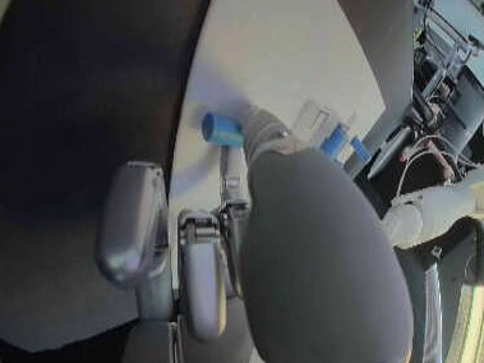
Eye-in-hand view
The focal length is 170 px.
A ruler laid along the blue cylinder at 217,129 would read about 2.6 cm.
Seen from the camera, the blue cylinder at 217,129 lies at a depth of 9.8 cm.
